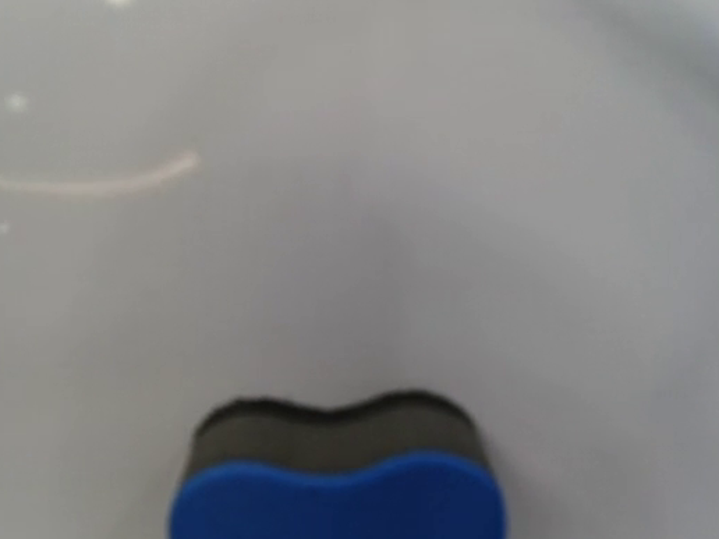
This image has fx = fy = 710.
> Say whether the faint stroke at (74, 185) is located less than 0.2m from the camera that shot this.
Yes.
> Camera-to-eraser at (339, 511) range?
0.079m.
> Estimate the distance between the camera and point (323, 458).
0.082m.
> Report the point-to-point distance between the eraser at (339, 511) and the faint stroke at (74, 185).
0.051m.
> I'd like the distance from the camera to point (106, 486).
0.089m.
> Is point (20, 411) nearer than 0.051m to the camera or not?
No.
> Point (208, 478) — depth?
0.077m.
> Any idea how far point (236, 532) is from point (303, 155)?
0.046m.
